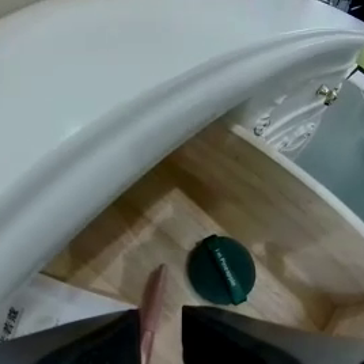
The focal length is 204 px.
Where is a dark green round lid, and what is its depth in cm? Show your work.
Pixel: (220, 267)
Edge pixels: (186, 262), (255, 279)
Size in pixels = sqrt((255 - 186)**2 + (279 - 262)**2) = 71 px
Physical size ~ 5.6 cm
Distance from the camera = focal length * physical size / size in pixels = 204 * 5.6 / 71 = 16.1 cm
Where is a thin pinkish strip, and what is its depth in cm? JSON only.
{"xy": [148, 326], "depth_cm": 14.2}
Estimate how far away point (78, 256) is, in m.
0.169
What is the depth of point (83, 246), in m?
0.173
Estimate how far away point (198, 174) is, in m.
0.189
